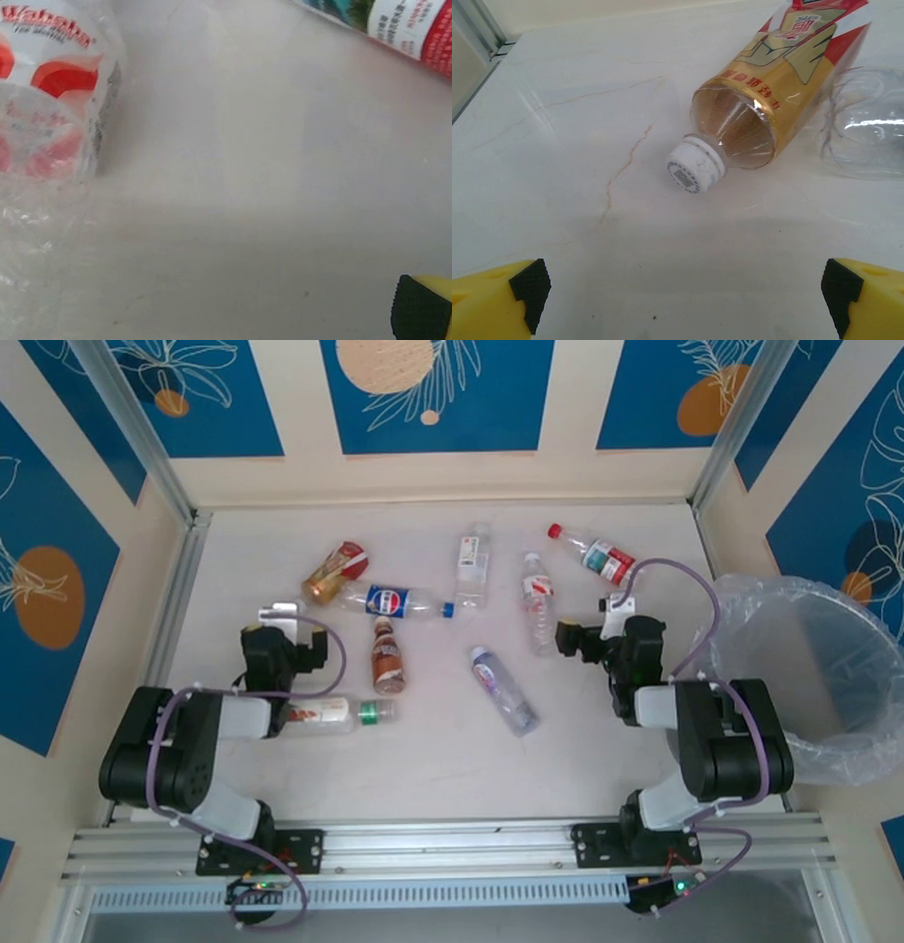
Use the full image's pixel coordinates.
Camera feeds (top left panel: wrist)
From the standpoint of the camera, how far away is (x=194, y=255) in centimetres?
17.4

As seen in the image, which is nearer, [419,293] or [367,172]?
[419,293]

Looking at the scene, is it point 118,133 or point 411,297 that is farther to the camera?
point 118,133

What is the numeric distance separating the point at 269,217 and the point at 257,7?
0.129 m

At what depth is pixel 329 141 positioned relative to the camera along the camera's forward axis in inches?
7.84

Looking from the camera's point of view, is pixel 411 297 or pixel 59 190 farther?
pixel 59 190

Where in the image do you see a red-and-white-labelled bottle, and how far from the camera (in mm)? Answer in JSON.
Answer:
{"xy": [19, 119], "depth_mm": 148}

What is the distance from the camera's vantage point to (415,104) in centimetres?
20.8

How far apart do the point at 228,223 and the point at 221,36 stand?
0.356 feet

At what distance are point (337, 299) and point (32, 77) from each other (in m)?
0.127

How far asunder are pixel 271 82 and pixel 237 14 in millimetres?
55

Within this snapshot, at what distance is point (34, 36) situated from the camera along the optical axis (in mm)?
154

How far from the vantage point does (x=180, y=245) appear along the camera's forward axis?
0.176m

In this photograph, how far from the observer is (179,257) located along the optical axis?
17.3 cm

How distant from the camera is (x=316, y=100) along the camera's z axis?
0.696 ft

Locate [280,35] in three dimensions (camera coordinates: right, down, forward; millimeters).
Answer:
(28, -70, 237)

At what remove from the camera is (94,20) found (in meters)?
0.182

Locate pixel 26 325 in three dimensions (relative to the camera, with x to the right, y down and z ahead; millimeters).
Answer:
(-72, 56, 161)
